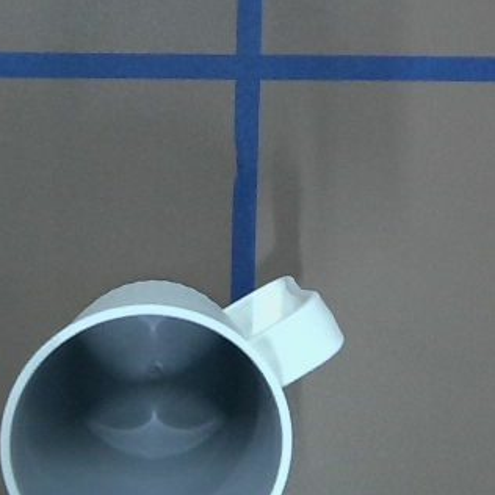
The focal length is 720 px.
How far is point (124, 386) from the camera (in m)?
0.302
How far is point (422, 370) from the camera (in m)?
0.305
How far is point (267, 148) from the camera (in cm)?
29.6
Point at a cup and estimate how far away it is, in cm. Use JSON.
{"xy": [146, 422], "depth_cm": 30.3}
